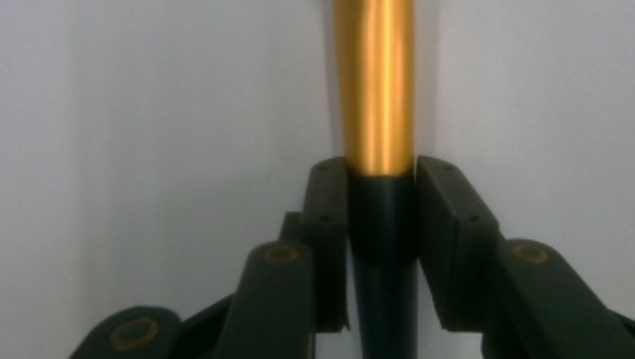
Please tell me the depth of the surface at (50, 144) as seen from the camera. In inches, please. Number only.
4.7
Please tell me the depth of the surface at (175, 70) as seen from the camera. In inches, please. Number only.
4.6
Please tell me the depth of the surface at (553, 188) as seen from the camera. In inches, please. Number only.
4.4
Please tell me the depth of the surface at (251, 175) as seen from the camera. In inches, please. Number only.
4.6
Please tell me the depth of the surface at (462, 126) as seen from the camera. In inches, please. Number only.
4.4
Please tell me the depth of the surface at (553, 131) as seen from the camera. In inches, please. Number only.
4.3
